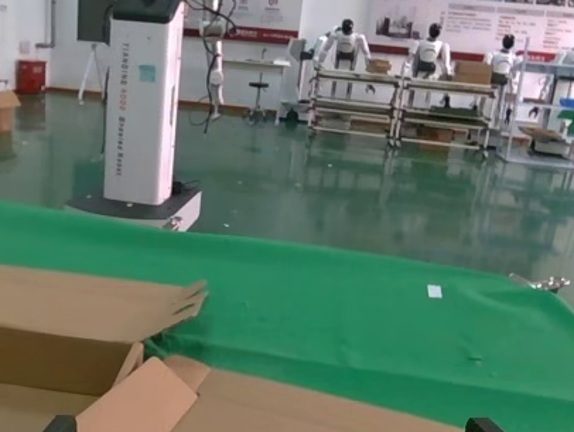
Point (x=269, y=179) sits 431.9 centimeters from the camera.
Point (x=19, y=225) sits 77.5 centimeters from the camera.
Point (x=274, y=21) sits 643.7 centimeters from the camera.
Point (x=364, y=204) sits 397.3 centimeters from the camera.
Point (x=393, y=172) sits 499.7 centimeters from the camera.
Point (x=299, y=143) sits 565.7 centimeters from the camera.
